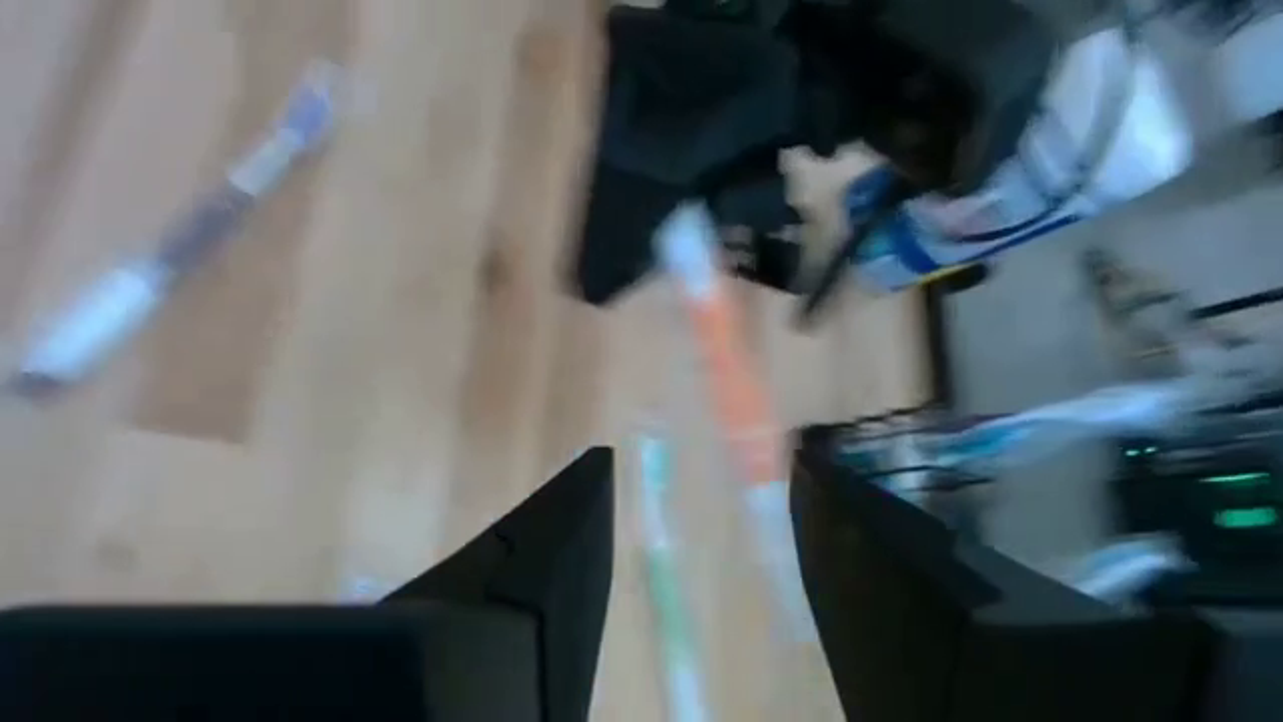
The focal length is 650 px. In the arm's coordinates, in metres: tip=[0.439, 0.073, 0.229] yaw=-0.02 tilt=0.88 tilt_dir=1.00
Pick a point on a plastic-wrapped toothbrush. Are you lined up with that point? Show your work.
Plastic-wrapped toothbrush: at (91, 329)
Where the gripper would land if it went straight down: (388, 555)
Gap right in the picture ~ -0.128 m
Gap up in the picture ~ 0.081 m
Picture right, in the arm's axes = (cos(yaw), sin(yaw)) = (cos(-0.02), sin(-0.02)) = (1.000, -0.020)
Picture up, in the arm's axes = (-sin(yaw), cos(yaw)) = (0.020, 1.000)
Move = gap right * picture right + gap up * picture up = -0.128 * (1.000, -0.020) + 0.081 * (0.020, 1.000) = (-0.126, 0.084) m
Target = tip + move = (0.439, 0.073) + (-0.126, 0.084) = (0.313, 0.157) m
Length of the move = sqrt((-0.126)**2 + 0.084**2) = 0.151 m
Lined up (within 0.02 m)? 0.151 >= 0.02, so no
